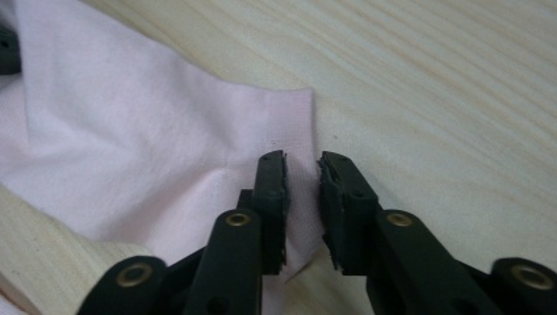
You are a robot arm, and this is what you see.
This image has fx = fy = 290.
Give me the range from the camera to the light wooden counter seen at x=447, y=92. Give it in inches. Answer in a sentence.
I'd say 4.8 inches.
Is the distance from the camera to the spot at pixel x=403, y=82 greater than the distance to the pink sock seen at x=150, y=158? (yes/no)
yes
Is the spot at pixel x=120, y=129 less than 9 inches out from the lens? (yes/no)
yes
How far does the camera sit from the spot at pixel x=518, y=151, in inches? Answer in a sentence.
I'd estimate 4.4 inches.
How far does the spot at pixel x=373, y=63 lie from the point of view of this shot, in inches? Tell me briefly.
Around 5.0 inches.
